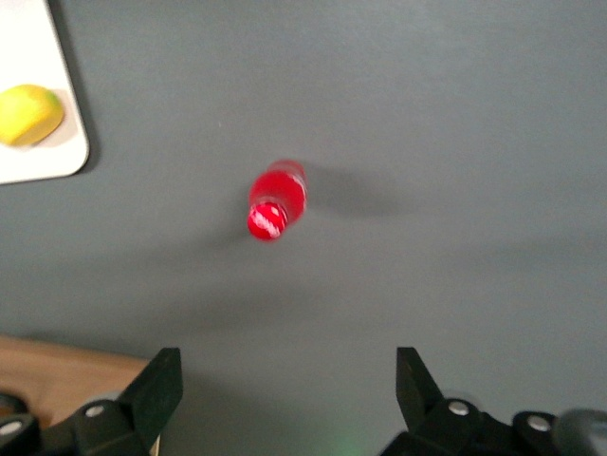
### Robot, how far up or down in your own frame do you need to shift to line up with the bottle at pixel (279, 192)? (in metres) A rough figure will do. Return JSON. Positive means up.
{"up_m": 0.06}

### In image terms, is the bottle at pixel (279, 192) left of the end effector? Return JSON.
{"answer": true}

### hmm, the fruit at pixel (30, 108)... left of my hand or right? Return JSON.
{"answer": "left"}

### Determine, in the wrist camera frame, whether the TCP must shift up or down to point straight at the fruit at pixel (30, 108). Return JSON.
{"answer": "up"}

